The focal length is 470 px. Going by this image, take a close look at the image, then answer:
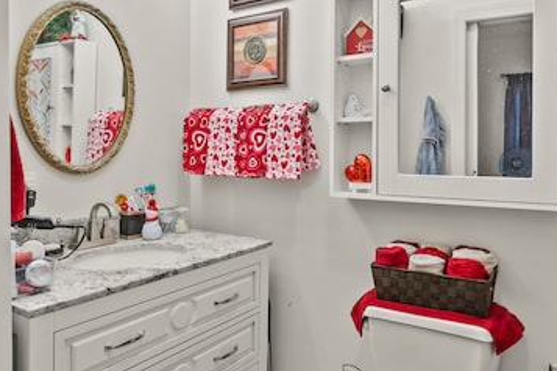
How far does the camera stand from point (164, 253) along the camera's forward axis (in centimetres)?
200

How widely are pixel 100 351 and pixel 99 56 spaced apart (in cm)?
119

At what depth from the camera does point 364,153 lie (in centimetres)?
189

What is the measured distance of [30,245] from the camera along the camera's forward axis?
59.6 inches

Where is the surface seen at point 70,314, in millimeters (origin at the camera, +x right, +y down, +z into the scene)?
(-553, 341, 1311)

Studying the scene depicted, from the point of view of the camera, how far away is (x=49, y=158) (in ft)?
6.00

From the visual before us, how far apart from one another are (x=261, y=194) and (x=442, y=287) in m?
0.95

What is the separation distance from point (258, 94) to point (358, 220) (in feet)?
2.42

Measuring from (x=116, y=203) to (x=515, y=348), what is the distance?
5.43 ft

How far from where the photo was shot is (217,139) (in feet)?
7.02

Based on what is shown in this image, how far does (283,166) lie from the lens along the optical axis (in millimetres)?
1921

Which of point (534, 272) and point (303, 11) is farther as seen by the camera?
point (303, 11)

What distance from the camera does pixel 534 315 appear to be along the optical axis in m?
1.55

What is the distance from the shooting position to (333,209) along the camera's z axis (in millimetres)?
1962

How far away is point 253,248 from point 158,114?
0.82 metres

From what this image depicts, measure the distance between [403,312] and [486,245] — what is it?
0.39 meters

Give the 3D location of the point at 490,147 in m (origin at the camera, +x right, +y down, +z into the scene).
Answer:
(0.71, -0.13, 1.52)

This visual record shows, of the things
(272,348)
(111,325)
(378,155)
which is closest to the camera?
(111,325)

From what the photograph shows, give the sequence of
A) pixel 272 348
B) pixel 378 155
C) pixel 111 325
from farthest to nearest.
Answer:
1. pixel 272 348
2. pixel 378 155
3. pixel 111 325

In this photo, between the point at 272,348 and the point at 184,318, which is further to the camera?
the point at 272,348

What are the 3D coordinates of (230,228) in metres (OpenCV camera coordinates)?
(-0.23, 0.20, 2.27)

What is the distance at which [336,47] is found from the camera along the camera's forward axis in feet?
5.88

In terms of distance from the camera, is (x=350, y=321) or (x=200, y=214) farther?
(x=200, y=214)
